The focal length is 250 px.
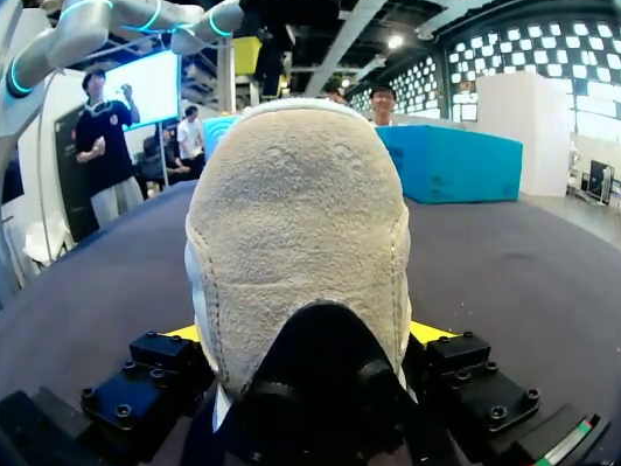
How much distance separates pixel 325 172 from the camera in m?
0.074

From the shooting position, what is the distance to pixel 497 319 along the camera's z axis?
0.131 metres

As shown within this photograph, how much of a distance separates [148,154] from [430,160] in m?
4.032

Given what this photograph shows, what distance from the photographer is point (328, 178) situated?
74mm

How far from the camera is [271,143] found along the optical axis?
0.074 meters

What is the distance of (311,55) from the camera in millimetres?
5593

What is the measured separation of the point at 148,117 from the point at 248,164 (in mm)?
2209

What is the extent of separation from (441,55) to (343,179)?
23.378 feet

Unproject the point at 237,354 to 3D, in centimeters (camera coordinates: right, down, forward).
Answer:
(-2.3, 3.9, 6.9)

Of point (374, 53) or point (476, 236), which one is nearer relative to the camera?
point (476, 236)

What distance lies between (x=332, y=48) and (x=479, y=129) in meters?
4.192

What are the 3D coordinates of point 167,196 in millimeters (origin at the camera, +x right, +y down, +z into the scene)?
(-403, -101, 604)

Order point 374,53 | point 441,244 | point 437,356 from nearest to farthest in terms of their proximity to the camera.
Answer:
point 437,356 < point 441,244 < point 374,53

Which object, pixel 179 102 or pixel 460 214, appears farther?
pixel 179 102

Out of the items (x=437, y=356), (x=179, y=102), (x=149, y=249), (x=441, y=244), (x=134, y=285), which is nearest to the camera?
(x=437, y=356)

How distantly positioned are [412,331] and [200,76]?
21.670 feet

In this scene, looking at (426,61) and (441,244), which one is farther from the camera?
(426,61)

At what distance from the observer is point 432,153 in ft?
1.176

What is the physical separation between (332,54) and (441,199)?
22.892 feet

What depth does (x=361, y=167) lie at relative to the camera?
0.252 feet

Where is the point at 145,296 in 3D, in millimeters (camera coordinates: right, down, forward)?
(-149, 57, 181)

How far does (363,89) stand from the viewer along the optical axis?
6.225 metres

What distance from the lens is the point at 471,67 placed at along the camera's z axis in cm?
388.4
